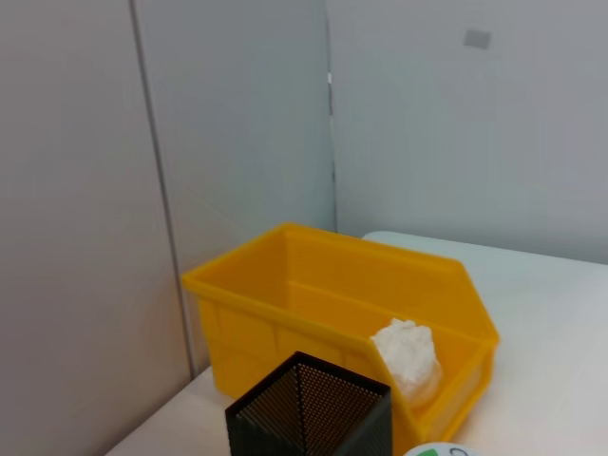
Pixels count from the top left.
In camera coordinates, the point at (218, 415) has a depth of 49.6 centimetres.
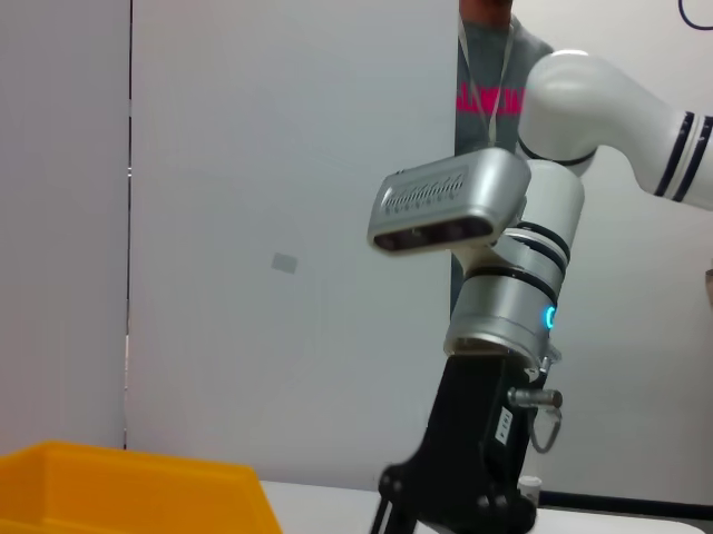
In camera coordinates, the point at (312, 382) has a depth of 82.3 centimetres.
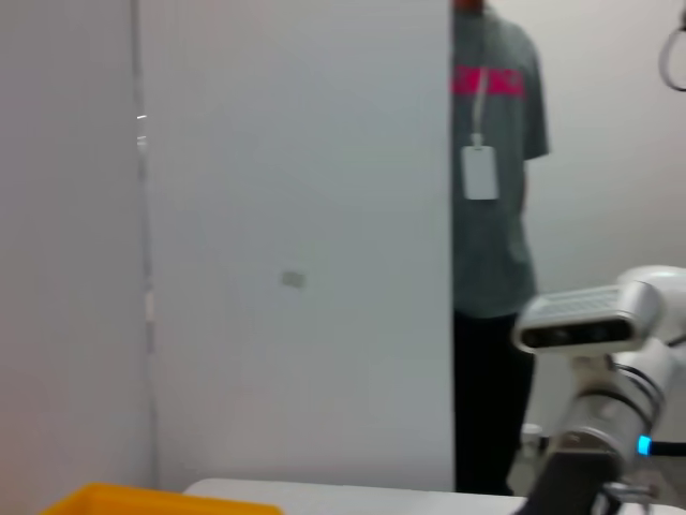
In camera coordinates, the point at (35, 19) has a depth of 64.3 centimetres.
